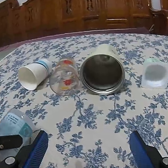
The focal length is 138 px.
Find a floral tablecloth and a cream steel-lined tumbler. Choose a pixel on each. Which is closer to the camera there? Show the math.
Floral tablecloth: at (156, 117), depth ≈ 22.9 cm
Cream steel-lined tumbler: at (102, 72), depth ≈ 29.8 cm
Depths: 22.9 < 29.8
Closer to the camera: floral tablecloth
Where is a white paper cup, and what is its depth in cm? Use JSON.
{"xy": [33, 76], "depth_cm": 32.8}
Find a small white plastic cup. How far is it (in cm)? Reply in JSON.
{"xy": [154, 73], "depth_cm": 27.6}
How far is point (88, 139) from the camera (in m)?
0.216
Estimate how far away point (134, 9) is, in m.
1.047
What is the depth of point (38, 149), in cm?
9.2
